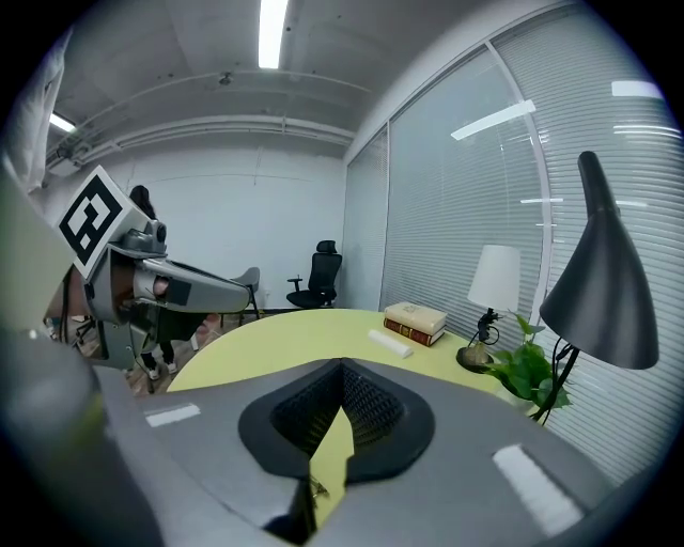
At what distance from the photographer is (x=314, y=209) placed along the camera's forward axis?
2.351 m

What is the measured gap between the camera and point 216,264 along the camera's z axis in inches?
79.71

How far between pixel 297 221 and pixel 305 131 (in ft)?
4.292

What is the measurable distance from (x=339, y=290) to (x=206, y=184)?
2.664 metres

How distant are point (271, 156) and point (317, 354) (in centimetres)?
281.9

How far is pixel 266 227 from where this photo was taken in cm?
218.9

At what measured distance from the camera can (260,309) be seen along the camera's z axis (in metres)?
2.314

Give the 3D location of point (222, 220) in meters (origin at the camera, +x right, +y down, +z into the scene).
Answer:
(-1.756, -0.802, 1.979)

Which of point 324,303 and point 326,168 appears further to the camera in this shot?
point 326,168

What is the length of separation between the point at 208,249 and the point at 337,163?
7.914 feet

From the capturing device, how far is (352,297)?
207.0 cm

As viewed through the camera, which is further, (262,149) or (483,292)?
(262,149)

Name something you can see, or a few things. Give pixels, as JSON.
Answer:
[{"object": "lit strip light", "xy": [275, 32]}]

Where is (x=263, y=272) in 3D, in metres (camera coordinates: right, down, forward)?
(-1.182, -0.033, 2.263)

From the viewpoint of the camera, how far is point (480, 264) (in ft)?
1.322

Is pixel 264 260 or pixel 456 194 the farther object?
pixel 264 260

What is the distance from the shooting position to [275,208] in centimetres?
218.8

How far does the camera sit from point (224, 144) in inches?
70.08
